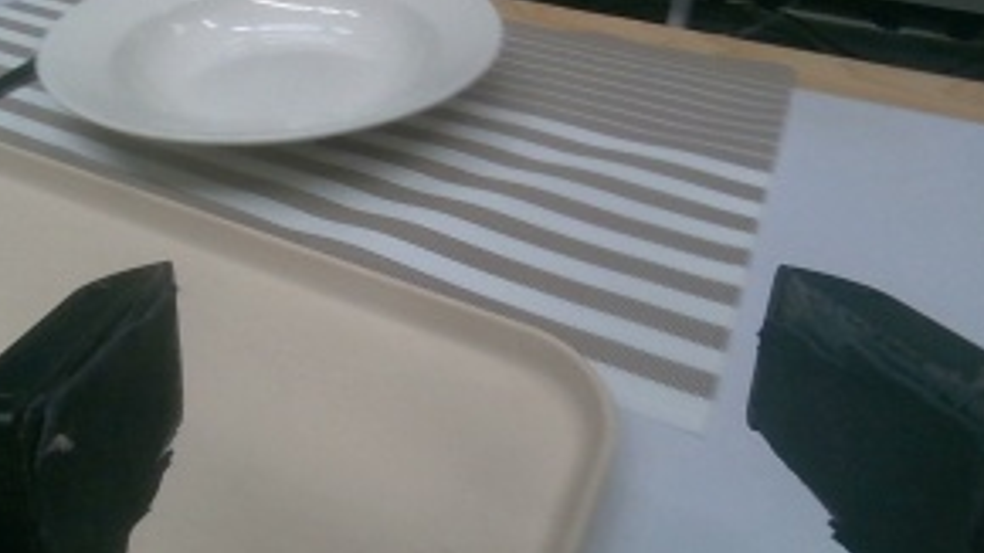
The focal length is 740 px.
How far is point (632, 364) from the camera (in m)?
0.232
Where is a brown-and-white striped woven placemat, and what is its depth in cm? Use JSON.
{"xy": [554, 198], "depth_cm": 29.8}
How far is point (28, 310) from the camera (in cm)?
25.0
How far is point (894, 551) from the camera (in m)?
0.072
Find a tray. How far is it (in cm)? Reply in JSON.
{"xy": [361, 530], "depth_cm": 18.8}
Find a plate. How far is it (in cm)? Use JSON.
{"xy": [290, 42], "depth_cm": 39.7}
